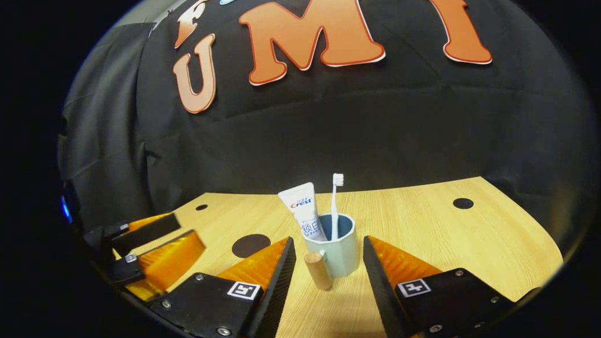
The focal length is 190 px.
Question: How far into the scene is the point at x=294, y=278, counting from the camera (m)?
Answer: 0.228m

Question: What's the distance to the point at x=333, y=299 from the camera position (m)?
Answer: 0.178m

Question: I'm trying to figure out how much farther back the point at x=200, y=44 is than the point at x=430, y=236. Any idea (m)?
Answer: 0.175m

Question: Distance of the point at x=200, y=44 relative to the point at x=187, y=216 (m)?
Answer: 0.651m

Question: How far does the camera sit from the point at x=334, y=120 (m)?
Answer: 0.417m

Question: Work out how far the point at x=334, y=120 is from the point at x=229, y=136. (in m)
Answer: 0.338m

